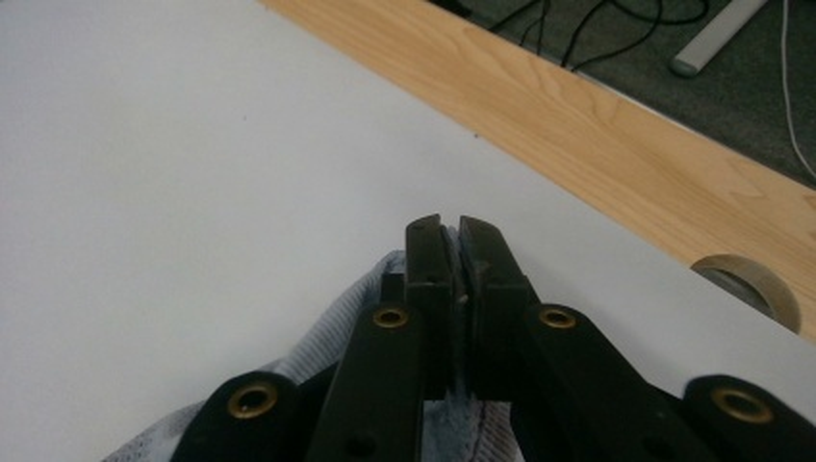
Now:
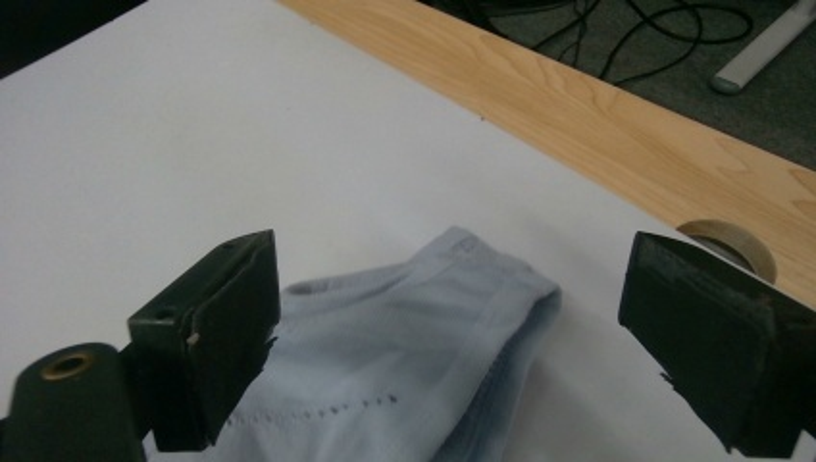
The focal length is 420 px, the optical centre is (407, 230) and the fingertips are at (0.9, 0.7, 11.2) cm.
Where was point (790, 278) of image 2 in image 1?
[814, 322]
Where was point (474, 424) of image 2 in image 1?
out of view
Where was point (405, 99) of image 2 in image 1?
[383, 107]
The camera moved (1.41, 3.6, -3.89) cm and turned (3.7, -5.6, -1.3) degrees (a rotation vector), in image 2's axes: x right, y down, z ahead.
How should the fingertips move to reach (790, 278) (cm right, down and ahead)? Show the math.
Match in image 1: (814, 322)
Lens distortion: small
Without the rotation = (814, 322) rotated by (-3.7, 5.6, 1.3) degrees = (908, 374)
Parallax in x = 908 − 790 = 118 px
Pixels from centre = 908 − 407 = 501 px
Depth = (focal length × move right − pixels from centre × move ahead) / parallax = (420 × 1.41 − 501 × (-3.89)) / 118 = (592.2 − (-1948.89)) / 118 = 2541.09 / 118 = 21.5 cm
Right of the camera ≈ 19.8 cm
Down from the camera ≈ 2.5 cm
Offset = (right, down, depth) − fingertips = (19.8, 2.5, 21.5) − (0.9, 0.7, 11.2) = (18.9, 1.8, 10.3) cm
Would closing now pinch that exact spot? no
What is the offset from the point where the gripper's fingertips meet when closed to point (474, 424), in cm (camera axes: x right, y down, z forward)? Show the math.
Match in image 1: out of view, so can't triangulate
Depth ≈ 16.2 cm
Right of the camera = (x − centre x) × depth / focal length = (474 − 407) × 16.2 / 420 = 2.6 cm
Down from the camera = (y − centre y) × depth / focal length = (424 − 230) × 16.2 / 420 = 7.5 cm
Offset = (right, down, depth) − fingertips = (2.6, 7.5, 16.2) − (0.9, 0.7, 11.2) = (1.7, 6.8, 5.0) cm
Would closing now pinch that exact spot? no
